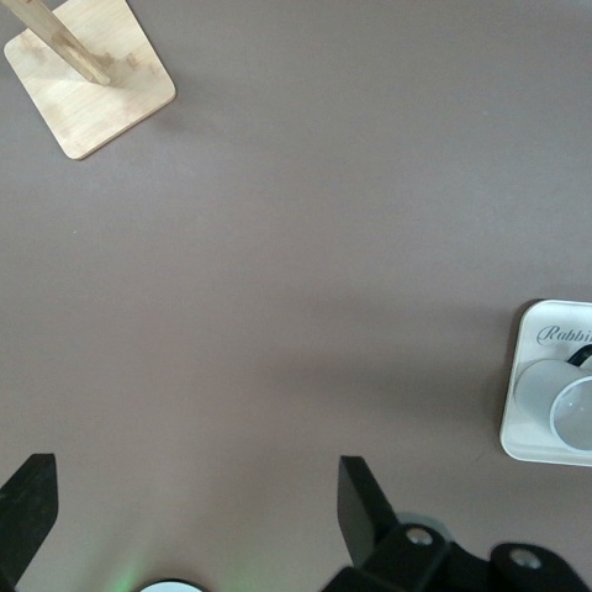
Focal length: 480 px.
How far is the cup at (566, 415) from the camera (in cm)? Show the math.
Actual size ≈ 10.8 cm
Endpoints: (566, 360), (566, 447)
Apparent size = 447 − 360 = 87 px
Distance from the camera = focal length × actual size / apparent size = 480 × 10.8 / 87 = 59.6 cm
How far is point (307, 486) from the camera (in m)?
0.671
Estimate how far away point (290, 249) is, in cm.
61.9
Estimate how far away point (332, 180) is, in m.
0.603
